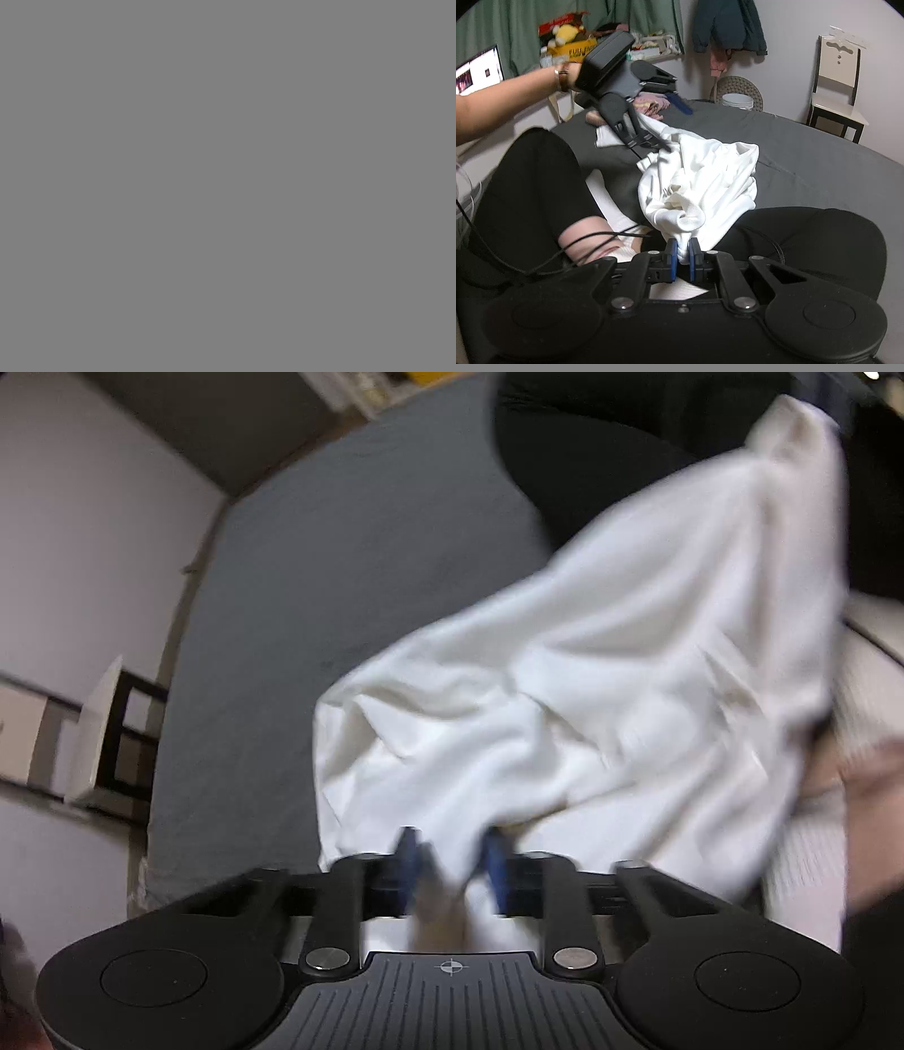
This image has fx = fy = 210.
In three-dimensional space, how far apart are the chair near (837, 92) and the yellow box near (576, 49)?
Answer:
Roughly 1.959 metres in a straight line.
In three-dimensional space, how far apart are the bed near (820, 168) and point (726, 30)?
Answer:
Roughly 1.221 metres in a straight line.
In three-dimensional space, how far apart are point (795, 41) and point (566, 121)?
Answer:
Roughly 1.748 metres in a straight line.
In three-dimensional space, how far apart are point (730, 73) and point (792, 158)?
Answer:
Roughly 1.551 metres in a straight line.
In three-dimensional space, how far apart are point (583, 170) and point (731, 110)?
Answer:
Roughly 0.577 metres in a straight line.
Is the bed near (820, 168) less than 0.22 metres from the camera? (Y/N)
Answer:
N.
Which of the yellow box near (576, 49) and the chair near (837, 92) is at the greater distance from the camera?
Answer:
My answer is the chair.
Am I right that point (730, 73) is closer to the camera than point (566, 121), or not? (Y/N)
Answer:
N.
